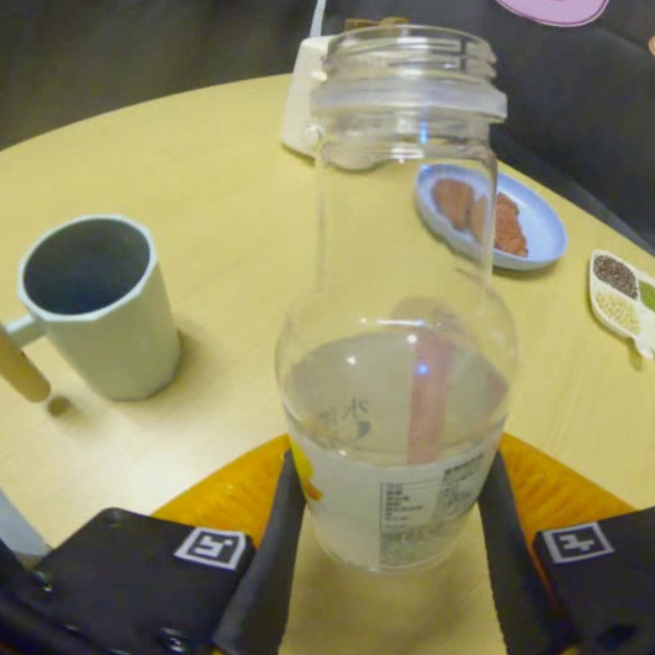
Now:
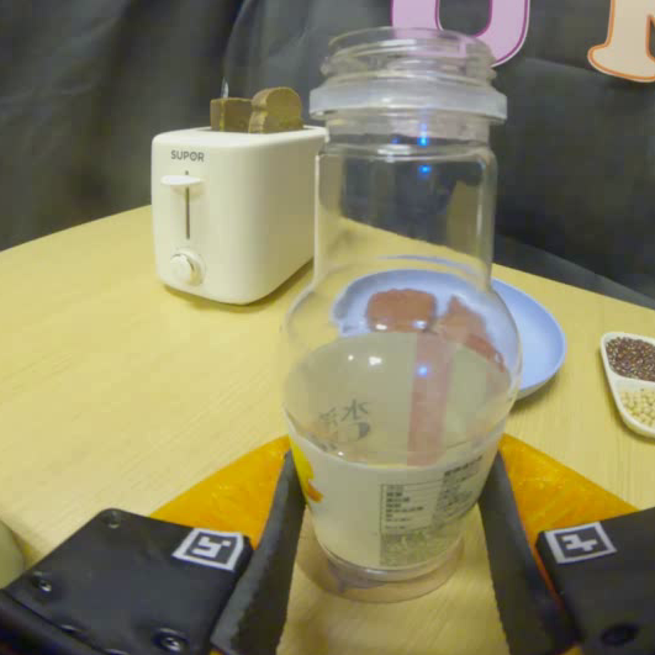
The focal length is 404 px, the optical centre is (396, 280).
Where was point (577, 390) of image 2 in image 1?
[566, 279]
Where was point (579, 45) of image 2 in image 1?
[645, 30]
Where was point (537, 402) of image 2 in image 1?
[535, 277]
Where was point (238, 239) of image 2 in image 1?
hidden
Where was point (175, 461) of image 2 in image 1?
[309, 272]
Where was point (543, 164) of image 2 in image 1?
[590, 114]
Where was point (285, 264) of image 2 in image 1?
hidden
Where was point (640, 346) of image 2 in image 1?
[620, 267]
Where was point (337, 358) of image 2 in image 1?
moved
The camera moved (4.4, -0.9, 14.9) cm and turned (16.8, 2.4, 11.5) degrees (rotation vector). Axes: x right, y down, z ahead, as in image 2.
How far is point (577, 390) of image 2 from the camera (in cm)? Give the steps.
Same point in image 1: (566, 279)
Lens distortion: too large to triangulate
Depth ≈ 28.3 cm
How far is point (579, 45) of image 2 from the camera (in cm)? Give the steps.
Same point in image 1: (645, 30)
Lens distortion: too large to triangulate
Depth ≈ 46.0 cm
